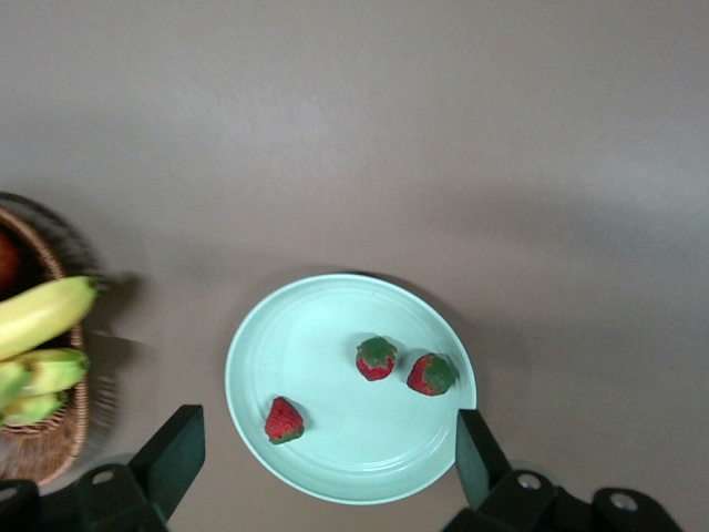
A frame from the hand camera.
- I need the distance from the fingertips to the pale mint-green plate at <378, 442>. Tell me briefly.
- Estimated at 0.217 meters.
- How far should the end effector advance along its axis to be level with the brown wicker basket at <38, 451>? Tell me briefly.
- 0.232 meters.
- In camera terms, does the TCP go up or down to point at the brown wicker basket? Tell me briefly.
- Shift down.
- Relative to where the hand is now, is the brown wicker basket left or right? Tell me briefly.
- That's left.
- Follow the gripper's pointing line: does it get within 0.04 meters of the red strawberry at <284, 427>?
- no
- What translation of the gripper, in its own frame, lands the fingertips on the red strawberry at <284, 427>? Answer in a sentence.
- The gripper should go 0.050 meters left, 0.081 meters down and 0.178 meters forward.
